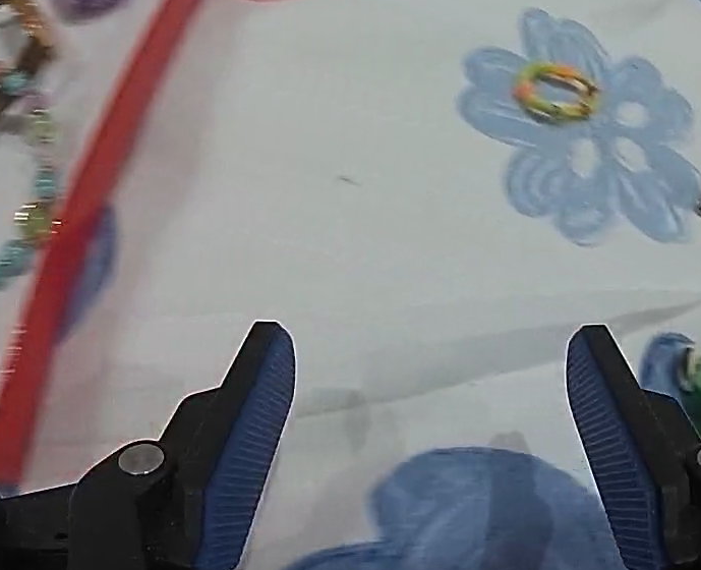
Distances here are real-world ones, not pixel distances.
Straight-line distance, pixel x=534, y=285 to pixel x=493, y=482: 7 centimeters.
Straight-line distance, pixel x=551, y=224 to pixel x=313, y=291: 9 centimeters.
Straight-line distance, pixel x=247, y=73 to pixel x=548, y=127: 11 centimeters.
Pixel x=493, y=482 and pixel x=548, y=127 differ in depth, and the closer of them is pixel x=493, y=482.
